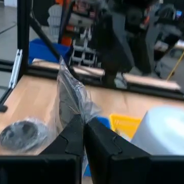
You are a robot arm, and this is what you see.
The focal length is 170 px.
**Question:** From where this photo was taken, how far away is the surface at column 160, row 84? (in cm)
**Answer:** Somewhere near 85.2 centimetres.

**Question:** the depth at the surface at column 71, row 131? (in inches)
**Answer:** 3.0 inches or so.

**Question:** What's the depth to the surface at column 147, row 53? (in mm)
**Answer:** Roughly 230 millimetres from the viewpoint.

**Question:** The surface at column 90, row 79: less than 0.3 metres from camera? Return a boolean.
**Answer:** False

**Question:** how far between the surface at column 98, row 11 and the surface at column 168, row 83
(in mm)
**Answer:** approx 747 millimetres

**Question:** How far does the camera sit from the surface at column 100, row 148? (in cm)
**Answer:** 6.8 centimetres.

